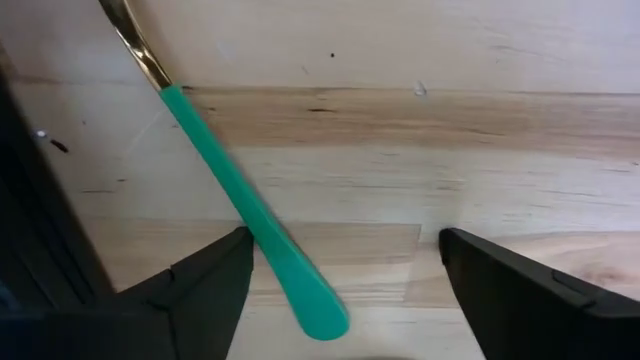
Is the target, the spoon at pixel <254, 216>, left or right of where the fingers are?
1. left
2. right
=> 1
